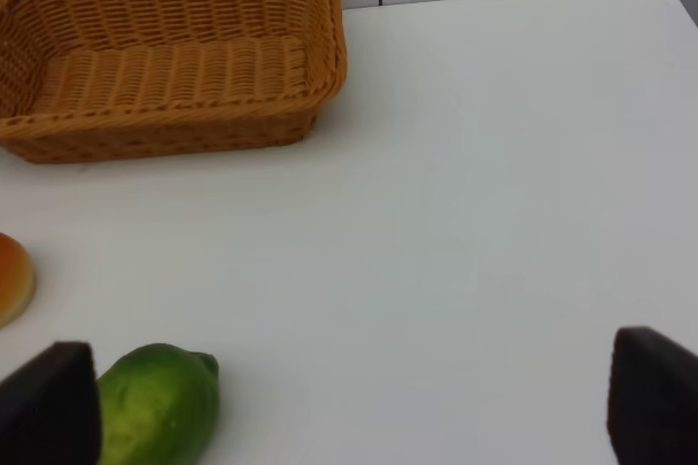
The approach-axis offset between the TCP and the green fruit at pixel 159,405 is 17.8 centimetres.
With respect to the fingers, the green fruit at pixel 159,405 is located on the left.
